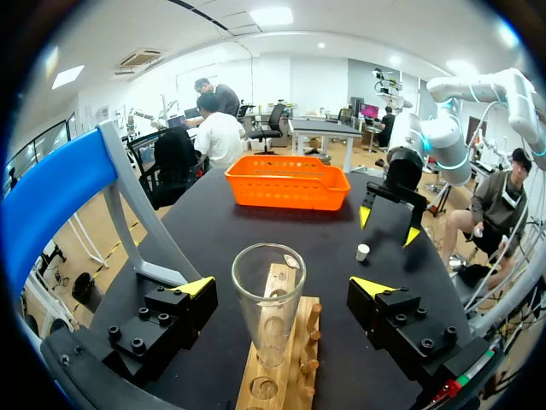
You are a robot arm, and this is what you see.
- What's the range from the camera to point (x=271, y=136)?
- 2.73 metres
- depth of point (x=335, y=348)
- 0.17 metres
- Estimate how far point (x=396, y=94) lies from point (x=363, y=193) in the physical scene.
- 2.08 metres
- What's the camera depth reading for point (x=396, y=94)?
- 1.52 metres
